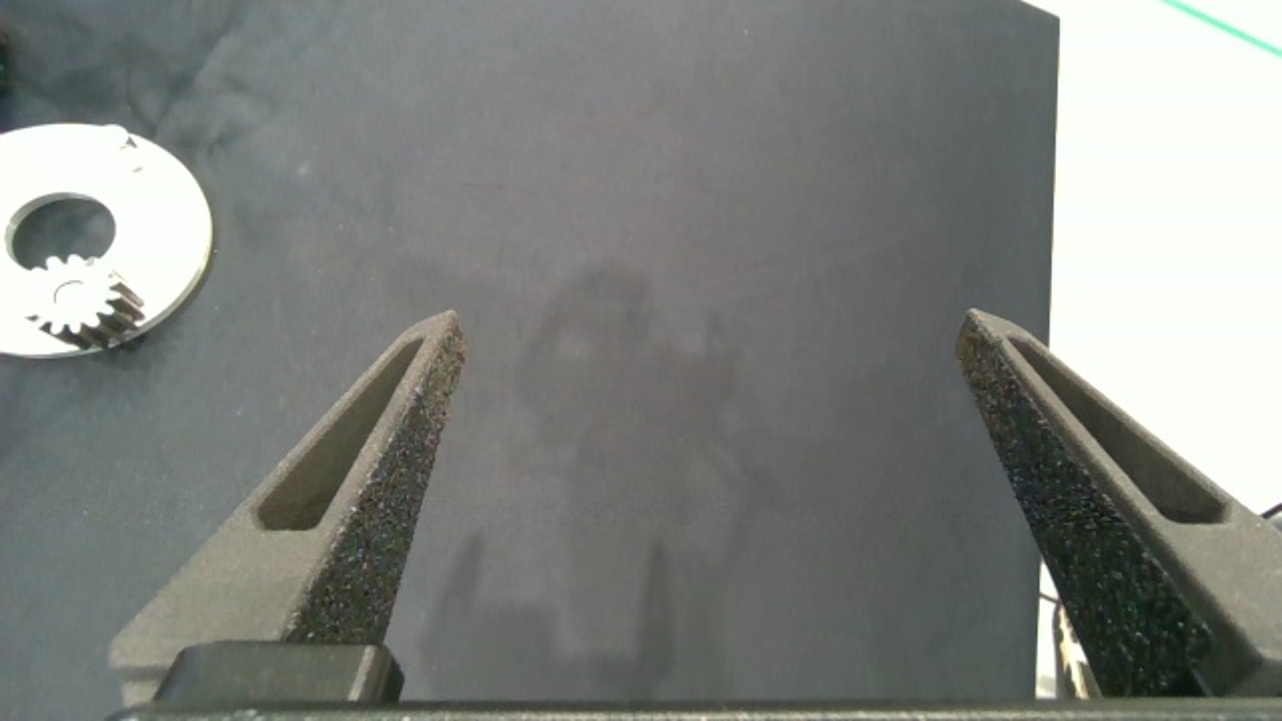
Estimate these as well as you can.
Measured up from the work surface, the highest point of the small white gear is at 2.6 centimetres.
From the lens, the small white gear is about 32.5 centimetres away.
